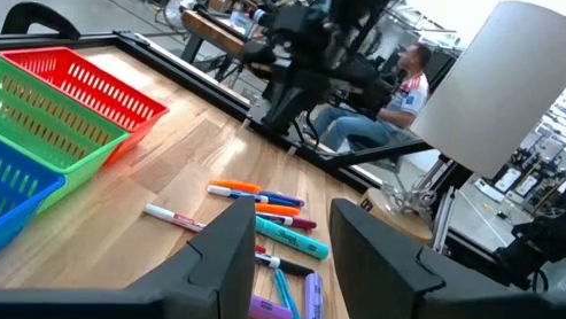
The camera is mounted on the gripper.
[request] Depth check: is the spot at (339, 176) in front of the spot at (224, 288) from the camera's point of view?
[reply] No.
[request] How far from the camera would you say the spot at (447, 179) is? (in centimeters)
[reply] Approximately 70.6 cm.
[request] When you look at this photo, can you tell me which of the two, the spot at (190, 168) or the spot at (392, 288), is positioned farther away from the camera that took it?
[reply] The spot at (190, 168) sits farther back.
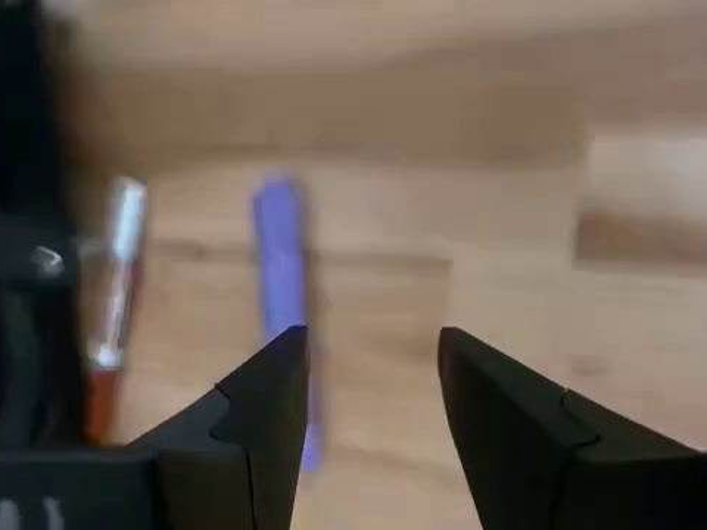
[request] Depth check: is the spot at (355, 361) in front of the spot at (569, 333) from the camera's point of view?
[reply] No.
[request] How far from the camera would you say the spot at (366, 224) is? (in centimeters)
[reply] Approximately 18.1 cm.
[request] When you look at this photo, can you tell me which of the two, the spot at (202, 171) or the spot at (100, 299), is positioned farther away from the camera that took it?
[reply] The spot at (100, 299) sits farther back.
